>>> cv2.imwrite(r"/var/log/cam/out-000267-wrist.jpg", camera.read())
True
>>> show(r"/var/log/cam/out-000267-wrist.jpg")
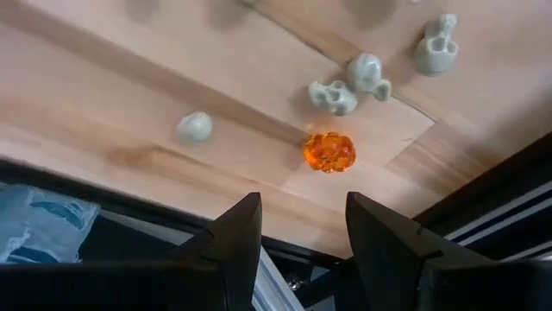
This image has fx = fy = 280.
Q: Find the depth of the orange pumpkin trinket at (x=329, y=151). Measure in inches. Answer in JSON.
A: {"result_in": 4.8}
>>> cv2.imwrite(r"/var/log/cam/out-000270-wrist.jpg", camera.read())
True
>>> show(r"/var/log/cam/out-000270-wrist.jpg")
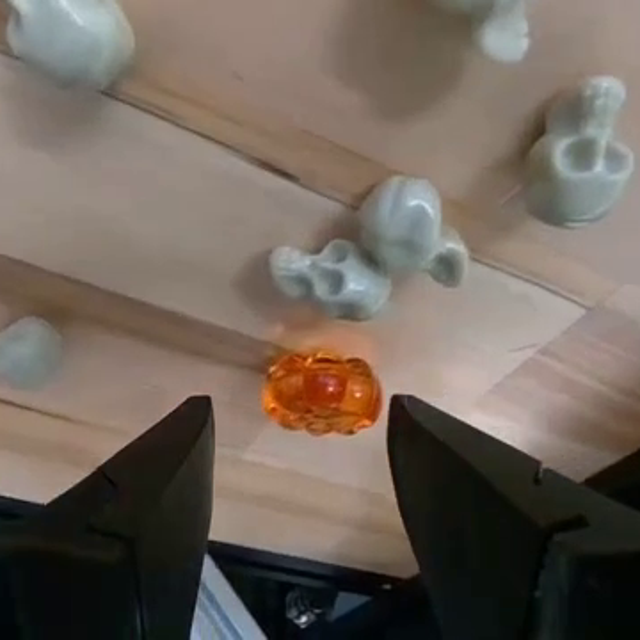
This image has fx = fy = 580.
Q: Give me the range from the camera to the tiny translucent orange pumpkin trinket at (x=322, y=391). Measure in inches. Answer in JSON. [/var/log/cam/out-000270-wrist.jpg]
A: {"result_in": 4.3}
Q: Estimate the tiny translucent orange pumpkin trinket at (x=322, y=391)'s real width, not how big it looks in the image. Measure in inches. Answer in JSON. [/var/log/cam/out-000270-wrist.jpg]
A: {"result_in": 0.9}
